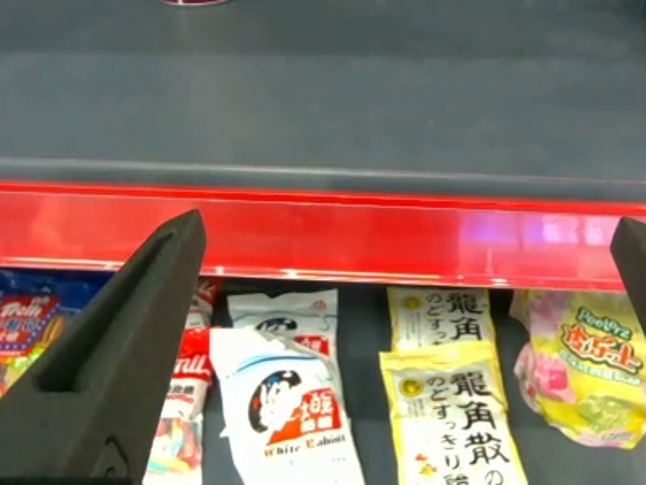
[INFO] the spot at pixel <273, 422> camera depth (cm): 45
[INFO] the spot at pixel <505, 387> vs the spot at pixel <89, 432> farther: spot at pixel <505, 387>
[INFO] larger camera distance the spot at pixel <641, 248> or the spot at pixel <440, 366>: spot at pixel <440, 366>
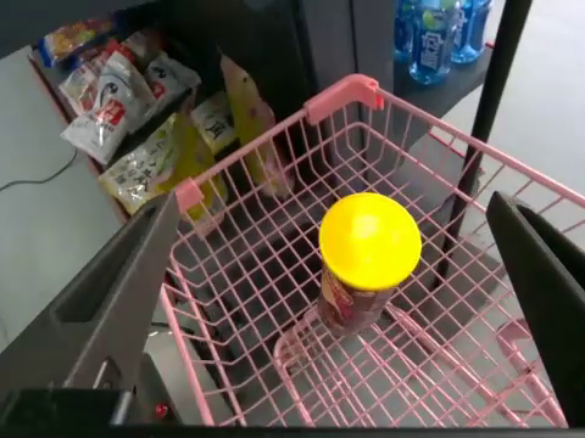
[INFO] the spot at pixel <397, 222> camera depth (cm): 28
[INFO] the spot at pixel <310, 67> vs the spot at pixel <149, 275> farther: spot at pixel <310, 67>
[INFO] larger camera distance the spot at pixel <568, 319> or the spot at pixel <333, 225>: spot at pixel <333, 225>
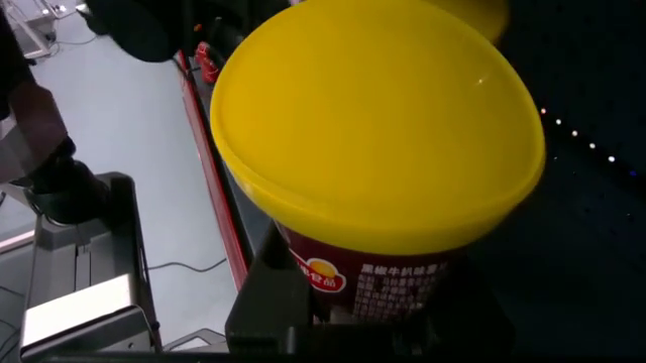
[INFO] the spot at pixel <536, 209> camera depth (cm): 30
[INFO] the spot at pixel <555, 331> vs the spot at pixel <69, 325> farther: spot at pixel <69, 325>
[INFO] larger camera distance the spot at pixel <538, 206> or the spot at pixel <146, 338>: spot at pixel <146, 338>
